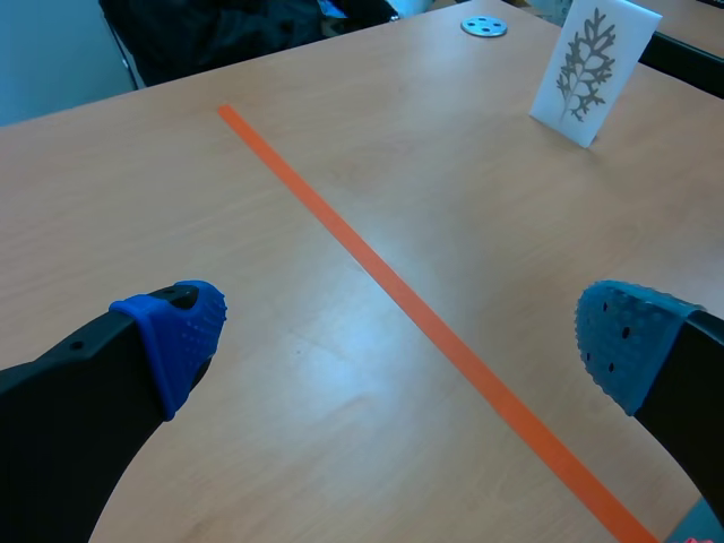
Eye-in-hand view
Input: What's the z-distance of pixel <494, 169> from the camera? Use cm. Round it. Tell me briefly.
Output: Pixel <494, 169> has a depth from the camera of 47cm.
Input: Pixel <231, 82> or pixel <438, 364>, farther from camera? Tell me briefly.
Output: Between pixel <231, 82> and pixel <438, 364>, the more distant from the lens is pixel <231, 82>.
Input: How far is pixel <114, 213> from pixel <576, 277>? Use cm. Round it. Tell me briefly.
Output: The Euclidean distance from pixel <114, 213> to pixel <576, 277> measures 43cm.
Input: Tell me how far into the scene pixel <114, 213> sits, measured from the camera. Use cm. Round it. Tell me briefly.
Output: Along the camera's viewing axis, pixel <114, 213> is 42cm out.
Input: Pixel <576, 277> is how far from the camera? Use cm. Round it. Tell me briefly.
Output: Pixel <576, 277> appears at a camera distance of 39cm.
